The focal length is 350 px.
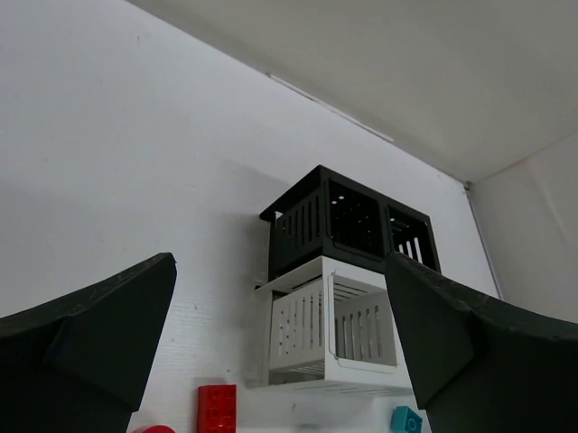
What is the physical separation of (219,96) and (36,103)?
23.7cm

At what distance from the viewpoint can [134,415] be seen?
29.9cm

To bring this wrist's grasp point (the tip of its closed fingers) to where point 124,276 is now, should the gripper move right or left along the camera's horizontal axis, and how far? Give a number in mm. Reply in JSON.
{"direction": "left", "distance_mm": 48}

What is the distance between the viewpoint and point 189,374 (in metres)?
0.34

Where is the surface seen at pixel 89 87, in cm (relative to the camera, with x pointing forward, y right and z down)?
(40.9, -23.6, -15.6)

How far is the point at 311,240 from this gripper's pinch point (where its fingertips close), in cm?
22.0

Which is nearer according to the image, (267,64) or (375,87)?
(267,64)

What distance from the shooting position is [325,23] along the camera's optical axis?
572 mm

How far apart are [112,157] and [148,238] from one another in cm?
10.2

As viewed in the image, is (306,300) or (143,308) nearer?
(143,308)

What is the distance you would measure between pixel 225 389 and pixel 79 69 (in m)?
0.39

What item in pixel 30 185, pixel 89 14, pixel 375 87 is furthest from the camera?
pixel 375 87

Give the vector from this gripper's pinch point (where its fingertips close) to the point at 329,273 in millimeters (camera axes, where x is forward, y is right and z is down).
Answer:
(172, 40, 31)

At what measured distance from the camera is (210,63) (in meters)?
0.55

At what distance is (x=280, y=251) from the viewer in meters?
0.42

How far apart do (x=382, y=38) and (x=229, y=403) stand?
59.2 cm

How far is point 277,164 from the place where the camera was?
0.54 metres

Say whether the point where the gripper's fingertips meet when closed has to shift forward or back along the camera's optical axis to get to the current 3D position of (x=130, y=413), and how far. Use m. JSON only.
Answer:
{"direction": "back", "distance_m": 0.038}

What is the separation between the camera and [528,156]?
0.88 m

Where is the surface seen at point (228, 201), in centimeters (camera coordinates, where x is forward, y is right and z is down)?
(45.5, -8.1, -2.6)

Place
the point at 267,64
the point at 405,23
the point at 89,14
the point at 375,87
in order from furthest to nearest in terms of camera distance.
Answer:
the point at 375,87
the point at 267,64
the point at 405,23
the point at 89,14

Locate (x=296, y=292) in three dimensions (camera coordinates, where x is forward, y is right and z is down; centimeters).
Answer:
(36.2, 0.5, 7.3)

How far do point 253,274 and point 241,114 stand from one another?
0.839ft

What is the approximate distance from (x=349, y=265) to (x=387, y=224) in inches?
3.71

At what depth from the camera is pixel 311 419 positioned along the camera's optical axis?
1.290 ft

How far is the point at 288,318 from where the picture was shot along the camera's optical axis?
1.188 ft
